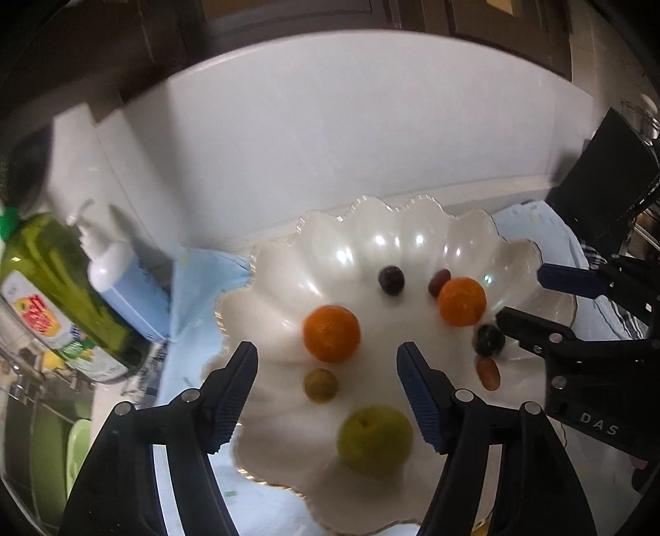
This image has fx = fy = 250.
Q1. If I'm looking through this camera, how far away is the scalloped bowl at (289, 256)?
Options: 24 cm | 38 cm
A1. 24 cm

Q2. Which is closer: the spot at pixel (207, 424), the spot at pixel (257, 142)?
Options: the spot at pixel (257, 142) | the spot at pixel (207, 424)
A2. the spot at pixel (207, 424)

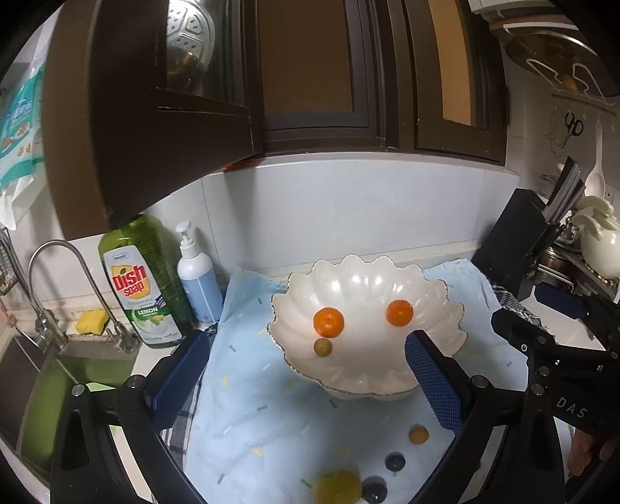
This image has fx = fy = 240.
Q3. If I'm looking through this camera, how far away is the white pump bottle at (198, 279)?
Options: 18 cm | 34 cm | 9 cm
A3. 34 cm

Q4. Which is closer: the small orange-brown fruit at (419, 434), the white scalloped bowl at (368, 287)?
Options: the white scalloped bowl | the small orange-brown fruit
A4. the small orange-brown fruit

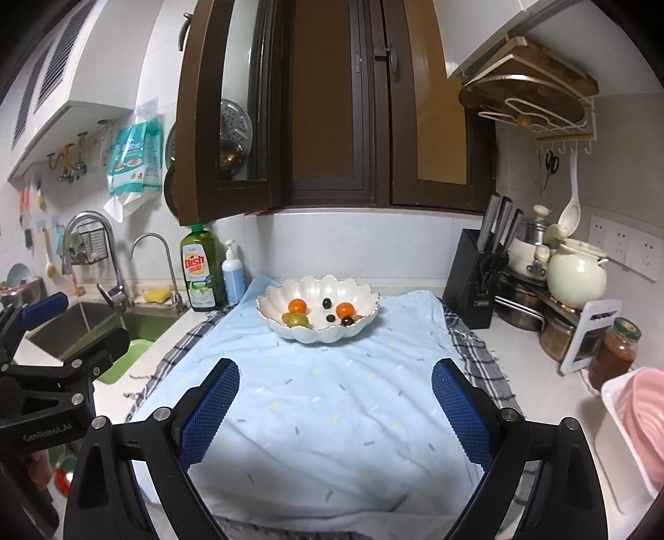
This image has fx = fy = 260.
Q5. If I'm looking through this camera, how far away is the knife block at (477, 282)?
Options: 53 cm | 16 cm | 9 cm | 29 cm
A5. 53 cm

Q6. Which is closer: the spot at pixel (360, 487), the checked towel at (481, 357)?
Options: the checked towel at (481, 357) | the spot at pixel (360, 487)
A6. the spot at pixel (360, 487)

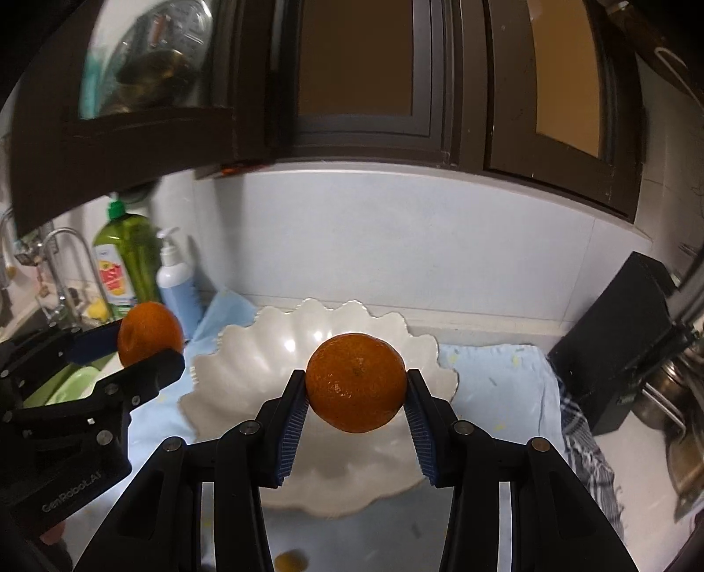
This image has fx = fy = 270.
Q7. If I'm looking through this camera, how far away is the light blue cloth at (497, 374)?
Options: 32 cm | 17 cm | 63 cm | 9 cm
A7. 32 cm

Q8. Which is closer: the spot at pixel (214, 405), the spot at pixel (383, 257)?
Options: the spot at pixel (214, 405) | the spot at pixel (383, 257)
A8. the spot at pixel (214, 405)

